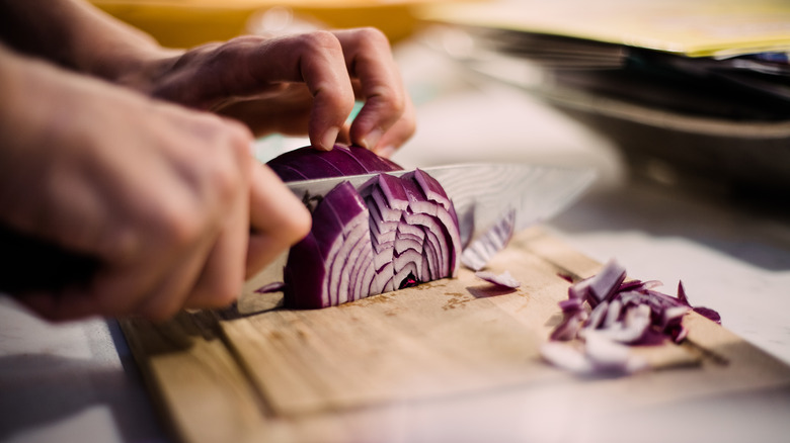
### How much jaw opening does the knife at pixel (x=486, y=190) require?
3.6 centimeters

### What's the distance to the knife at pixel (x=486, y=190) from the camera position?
44.6 centimeters

